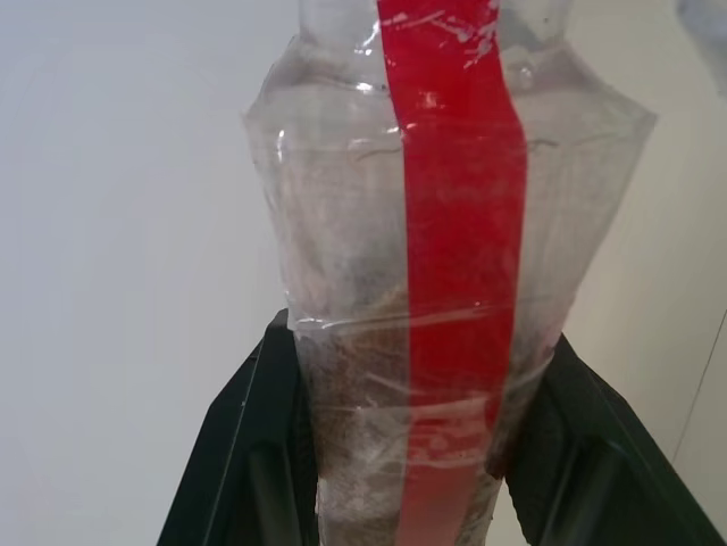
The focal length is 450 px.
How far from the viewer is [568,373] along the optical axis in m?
0.07

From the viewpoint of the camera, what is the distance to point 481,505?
0.236 feet

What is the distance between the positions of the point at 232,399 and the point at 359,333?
2.1cm

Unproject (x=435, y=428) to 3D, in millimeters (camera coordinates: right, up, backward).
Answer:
(10, -21, -61)

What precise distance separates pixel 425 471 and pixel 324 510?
2.1 centimetres

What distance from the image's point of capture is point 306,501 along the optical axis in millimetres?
66

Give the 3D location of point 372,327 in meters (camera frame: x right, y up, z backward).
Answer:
(0.001, -0.007, -0.060)

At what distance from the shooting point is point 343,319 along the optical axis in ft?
0.20

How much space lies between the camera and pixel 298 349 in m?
0.07

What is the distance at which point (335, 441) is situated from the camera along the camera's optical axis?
0.226 feet

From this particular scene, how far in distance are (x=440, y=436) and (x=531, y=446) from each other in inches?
0.60

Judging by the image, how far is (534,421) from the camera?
65mm

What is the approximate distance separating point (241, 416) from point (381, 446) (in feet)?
0.07

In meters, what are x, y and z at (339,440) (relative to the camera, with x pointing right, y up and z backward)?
(-0.004, -0.026, -0.069)

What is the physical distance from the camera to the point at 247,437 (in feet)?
0.20

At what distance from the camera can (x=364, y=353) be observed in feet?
0.20

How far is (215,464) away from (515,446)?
45 millimetres
